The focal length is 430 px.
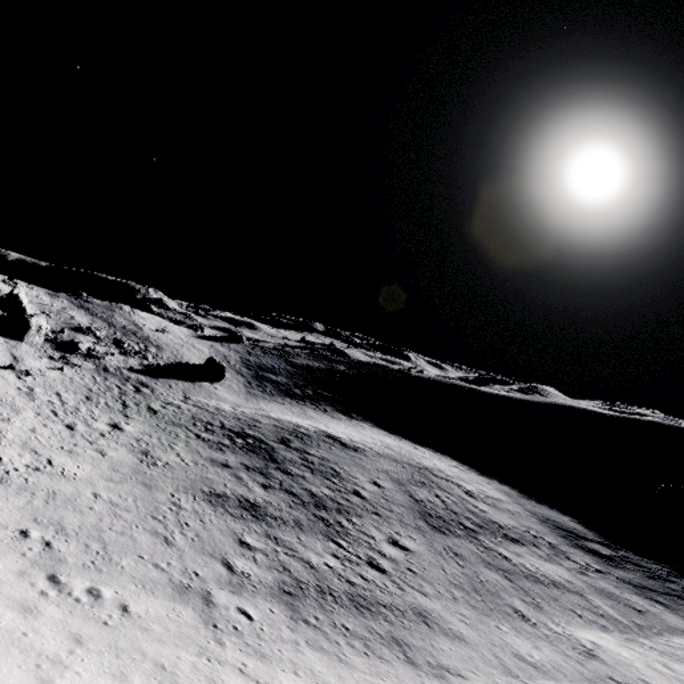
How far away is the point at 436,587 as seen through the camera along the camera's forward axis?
19796mm

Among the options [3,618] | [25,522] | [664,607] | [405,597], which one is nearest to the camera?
[3,618]

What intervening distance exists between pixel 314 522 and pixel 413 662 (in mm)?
9481

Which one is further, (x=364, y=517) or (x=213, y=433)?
(x=213, y=433)

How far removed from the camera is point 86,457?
74.0ft

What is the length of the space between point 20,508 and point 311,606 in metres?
11.3

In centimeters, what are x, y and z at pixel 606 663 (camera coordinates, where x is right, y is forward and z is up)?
(1044, 1719, -1274)

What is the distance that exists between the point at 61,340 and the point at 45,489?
28194 mm

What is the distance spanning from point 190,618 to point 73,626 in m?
3.36

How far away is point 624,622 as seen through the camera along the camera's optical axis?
21454mm

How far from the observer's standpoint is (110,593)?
12.8 m

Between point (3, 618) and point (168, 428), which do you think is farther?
point (168, 428)

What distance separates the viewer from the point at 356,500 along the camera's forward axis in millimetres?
27179

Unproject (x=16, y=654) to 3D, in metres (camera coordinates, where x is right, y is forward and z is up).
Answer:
(-6.73, 8.88, -6.47)

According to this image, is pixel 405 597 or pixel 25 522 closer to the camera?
pixel 25 522

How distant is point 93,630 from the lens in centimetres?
1081

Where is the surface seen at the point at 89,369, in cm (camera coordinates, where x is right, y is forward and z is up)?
(-2308, 3873, -265)

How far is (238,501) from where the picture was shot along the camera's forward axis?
22964 millimetres

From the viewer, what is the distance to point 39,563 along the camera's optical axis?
42.6ft

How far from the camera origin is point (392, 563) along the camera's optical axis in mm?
20862

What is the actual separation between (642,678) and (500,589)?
5976 millimetres

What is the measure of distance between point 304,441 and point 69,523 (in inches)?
854

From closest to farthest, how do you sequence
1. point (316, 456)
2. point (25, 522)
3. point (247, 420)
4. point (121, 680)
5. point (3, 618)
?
point (121, 680) → point (3, 618) → point (25, 522) → point (316, 456) → point (247, 420)
